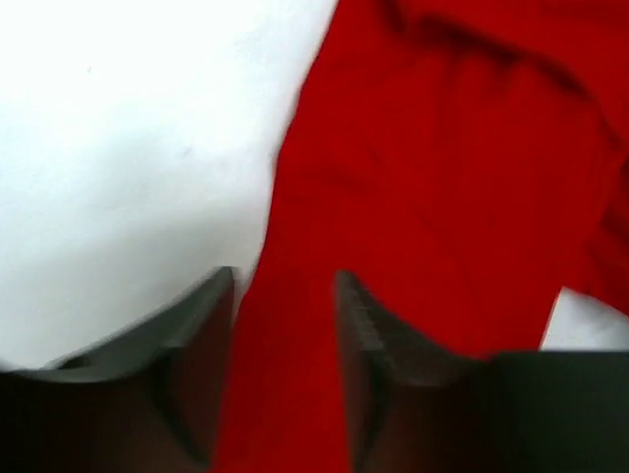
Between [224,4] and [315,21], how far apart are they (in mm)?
45

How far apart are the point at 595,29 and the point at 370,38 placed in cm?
13.3

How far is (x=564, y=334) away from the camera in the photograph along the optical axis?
336 millimetres

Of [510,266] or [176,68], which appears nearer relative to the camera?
[176,68]

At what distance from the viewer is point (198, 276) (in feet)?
0.765

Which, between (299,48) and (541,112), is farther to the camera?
(541,112)

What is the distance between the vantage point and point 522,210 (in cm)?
26.9

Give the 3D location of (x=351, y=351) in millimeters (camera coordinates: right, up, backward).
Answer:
(8, -23, -95)

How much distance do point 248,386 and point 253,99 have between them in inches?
5.75

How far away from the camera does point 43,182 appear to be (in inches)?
7.83

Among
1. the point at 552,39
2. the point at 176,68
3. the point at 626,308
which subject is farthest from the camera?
the point at 626,308

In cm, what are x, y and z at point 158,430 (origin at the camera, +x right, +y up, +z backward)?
(-2.4, -2.9, -7.0)

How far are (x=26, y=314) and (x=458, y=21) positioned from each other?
0.834 feet

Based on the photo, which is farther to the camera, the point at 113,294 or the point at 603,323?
the point at 603,323

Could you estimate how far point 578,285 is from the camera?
31.2 centimetres

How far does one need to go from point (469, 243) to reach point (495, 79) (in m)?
0.092

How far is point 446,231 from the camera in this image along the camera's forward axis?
10.46 inches

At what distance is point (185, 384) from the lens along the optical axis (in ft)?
0.278

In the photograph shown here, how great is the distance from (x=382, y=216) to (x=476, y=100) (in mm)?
82

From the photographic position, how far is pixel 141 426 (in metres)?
0.063

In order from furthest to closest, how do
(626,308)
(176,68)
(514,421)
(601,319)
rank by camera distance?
(601,319)
(626,308)
(176,68)
(514,421)

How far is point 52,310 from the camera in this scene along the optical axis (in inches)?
8.32

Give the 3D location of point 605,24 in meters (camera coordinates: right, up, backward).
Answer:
(0.165, 0.120, -0.264)
